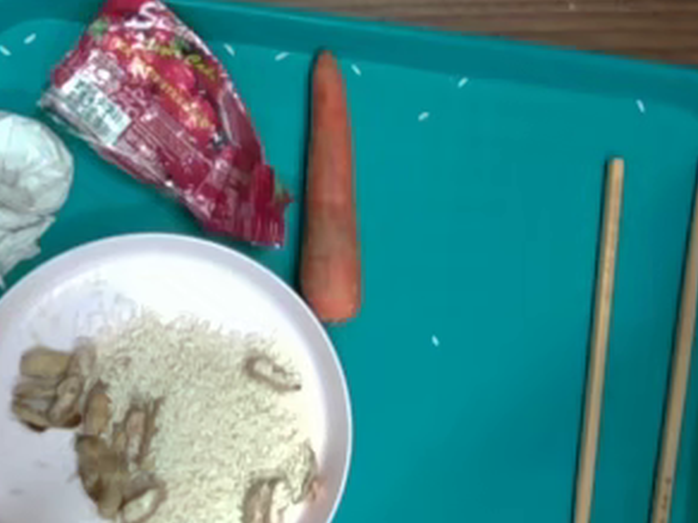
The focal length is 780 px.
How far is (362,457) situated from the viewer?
39.1 centimetres

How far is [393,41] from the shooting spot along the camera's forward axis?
38.8cm

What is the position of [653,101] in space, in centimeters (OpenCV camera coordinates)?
(15.3, -8.2, 43.8)

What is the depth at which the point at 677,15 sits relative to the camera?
450 mm

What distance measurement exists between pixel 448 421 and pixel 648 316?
121mm

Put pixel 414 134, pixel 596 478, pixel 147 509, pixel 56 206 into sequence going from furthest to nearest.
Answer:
pixel 596 478, pixel 414 134, pixel 147 509, pixel 56 206

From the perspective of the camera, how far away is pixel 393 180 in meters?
0.398

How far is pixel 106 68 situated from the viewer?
1.104 ft

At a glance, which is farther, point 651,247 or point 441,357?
point 651,247

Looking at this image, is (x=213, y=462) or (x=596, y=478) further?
(x=596, y=478)

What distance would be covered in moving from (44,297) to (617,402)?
297mm

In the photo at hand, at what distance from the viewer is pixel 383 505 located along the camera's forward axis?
39.4cm

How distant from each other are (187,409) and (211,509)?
49mm

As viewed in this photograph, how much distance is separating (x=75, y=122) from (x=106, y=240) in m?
0.055

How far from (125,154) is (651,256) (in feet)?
0.905

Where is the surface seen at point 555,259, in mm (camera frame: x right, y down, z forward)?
(102, -1, 423)

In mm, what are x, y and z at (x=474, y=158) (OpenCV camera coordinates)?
(60, -51, 411)

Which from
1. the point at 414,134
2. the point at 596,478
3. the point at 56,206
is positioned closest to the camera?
the point at 56,206

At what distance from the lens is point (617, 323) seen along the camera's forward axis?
1.421 ft

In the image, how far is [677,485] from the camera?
1.447ft

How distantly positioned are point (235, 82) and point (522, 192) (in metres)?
0.156

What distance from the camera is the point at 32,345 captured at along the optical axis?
0.338 m

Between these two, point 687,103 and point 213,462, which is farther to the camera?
point 687,103
